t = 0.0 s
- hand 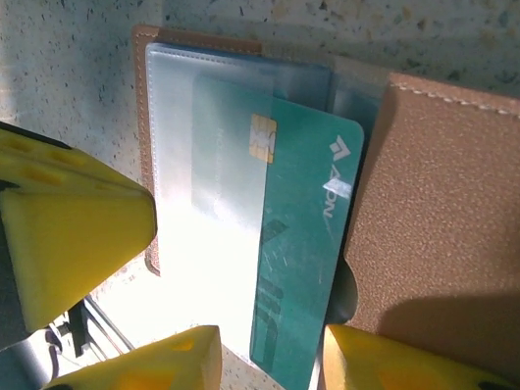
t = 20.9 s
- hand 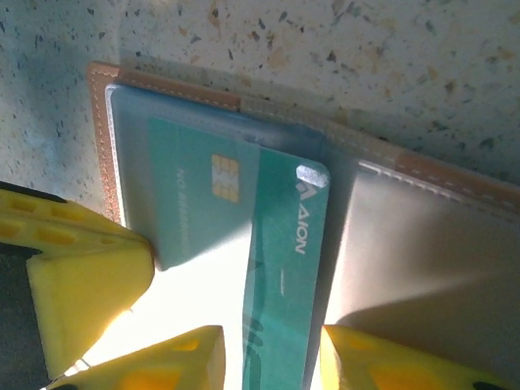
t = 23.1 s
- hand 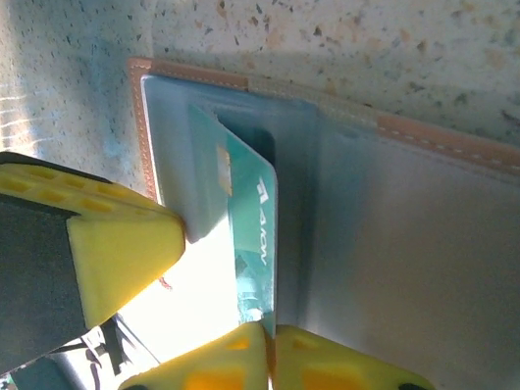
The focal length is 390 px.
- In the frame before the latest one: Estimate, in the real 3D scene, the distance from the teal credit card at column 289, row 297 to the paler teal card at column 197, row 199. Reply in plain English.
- Estimated: 1.4 inches.
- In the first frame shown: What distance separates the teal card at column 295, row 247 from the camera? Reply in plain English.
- Roughly 3.8 inches from the viewpoint.
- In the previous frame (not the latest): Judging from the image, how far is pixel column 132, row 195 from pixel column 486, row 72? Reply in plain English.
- Estimated: 4.0 inches.
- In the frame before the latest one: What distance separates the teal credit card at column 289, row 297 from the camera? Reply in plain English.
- 3.7 inches, roughly.
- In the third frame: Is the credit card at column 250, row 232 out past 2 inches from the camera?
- yes
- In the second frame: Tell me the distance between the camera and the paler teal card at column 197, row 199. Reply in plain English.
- The depth is 4.0 inches.
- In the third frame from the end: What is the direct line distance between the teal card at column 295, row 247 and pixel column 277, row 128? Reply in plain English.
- That's roughly 1.2 inches.
